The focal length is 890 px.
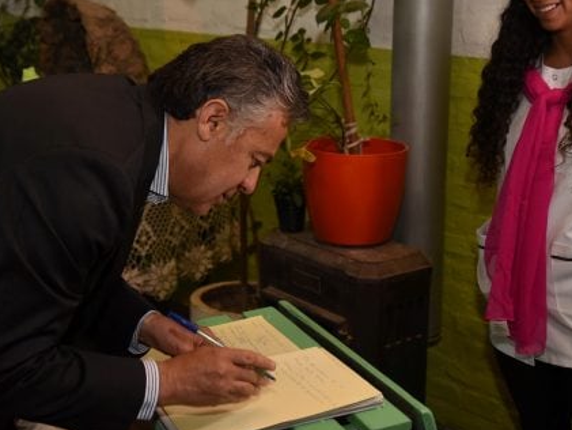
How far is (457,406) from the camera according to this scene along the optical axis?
9.20ft

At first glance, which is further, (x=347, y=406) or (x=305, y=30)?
(x=305, y=30)

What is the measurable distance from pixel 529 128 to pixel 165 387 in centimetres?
104

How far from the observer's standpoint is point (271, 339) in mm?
1594

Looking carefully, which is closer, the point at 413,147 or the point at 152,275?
the point at 413,147

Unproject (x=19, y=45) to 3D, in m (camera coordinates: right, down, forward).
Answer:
(-1.23, -0.78, 4.06)

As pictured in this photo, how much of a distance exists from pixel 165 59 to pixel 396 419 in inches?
102

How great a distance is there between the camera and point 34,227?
112 cm

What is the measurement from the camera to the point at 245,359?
1.31 meters

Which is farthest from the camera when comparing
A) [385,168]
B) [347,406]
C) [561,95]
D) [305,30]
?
[305,30]

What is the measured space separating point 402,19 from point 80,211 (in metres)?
1.48

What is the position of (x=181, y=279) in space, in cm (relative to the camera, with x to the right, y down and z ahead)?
(-42, 26, 356)

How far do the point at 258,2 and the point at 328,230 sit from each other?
1106 mm

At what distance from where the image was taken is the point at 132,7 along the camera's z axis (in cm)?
377

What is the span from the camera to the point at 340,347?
154 cm

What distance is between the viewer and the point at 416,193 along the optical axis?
2.50 m

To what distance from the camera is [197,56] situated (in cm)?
135

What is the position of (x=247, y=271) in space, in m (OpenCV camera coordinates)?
(-0.15, 0.22, 3.45)

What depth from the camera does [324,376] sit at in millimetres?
1413

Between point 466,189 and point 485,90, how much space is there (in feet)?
2.00

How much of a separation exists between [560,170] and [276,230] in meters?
1.00

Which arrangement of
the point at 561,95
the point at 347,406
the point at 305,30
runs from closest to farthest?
the point at 347,406 < the point at 561,95 < the point at 305,30
